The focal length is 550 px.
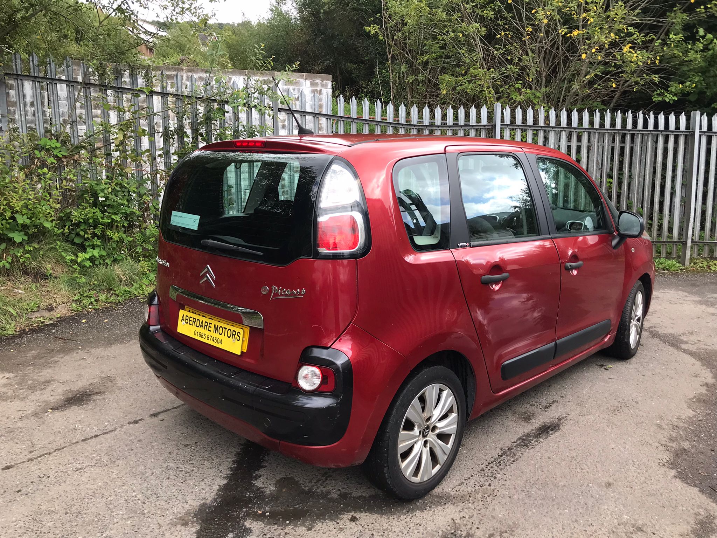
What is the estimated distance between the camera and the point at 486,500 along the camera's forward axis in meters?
2.70

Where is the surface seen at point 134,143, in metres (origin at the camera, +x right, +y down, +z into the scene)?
(-2.55, -1.43, 6.30)

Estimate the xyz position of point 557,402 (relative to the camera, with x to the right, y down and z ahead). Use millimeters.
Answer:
(1382, 931, 3846)

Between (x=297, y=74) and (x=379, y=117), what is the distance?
277 centimetres

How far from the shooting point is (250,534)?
2416 millimetres

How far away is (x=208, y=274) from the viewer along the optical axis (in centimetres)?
273

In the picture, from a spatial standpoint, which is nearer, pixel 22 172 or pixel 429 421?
pixel 429 421

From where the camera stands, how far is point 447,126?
7285 mm

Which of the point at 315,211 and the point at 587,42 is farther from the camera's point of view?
the point at 587,42

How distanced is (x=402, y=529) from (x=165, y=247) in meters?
1.91

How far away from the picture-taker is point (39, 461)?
294 centimetres

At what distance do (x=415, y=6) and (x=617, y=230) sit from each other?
876 cm

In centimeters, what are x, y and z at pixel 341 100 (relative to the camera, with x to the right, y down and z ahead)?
(-21, -207, 680)

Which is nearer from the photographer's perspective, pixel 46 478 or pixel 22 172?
pixel 46 478

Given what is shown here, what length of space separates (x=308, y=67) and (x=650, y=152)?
1685 cm

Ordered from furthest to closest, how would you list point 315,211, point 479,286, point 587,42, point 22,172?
point 587,42, point 22,172, point 479,286, point 315,211

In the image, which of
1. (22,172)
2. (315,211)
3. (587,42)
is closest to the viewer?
(315,211)

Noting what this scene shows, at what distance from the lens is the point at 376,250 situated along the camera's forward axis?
7.98 ft

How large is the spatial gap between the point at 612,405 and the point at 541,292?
1.15 meters

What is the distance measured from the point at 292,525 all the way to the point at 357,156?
5.56 feet

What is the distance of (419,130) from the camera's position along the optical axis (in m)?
7.71

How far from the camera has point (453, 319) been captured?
8.94 feet

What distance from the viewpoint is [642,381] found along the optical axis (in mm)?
4230
